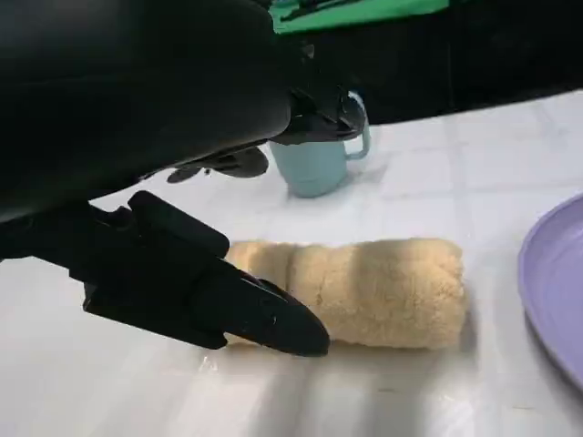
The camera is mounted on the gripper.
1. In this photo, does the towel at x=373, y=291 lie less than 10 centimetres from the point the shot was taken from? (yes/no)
No.
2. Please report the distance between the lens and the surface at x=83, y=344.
30.1 centimetres.
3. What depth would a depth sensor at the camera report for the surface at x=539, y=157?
31.2 centimetres.
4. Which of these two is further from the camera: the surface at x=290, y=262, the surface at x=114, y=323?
The surface at x=114, y=323.
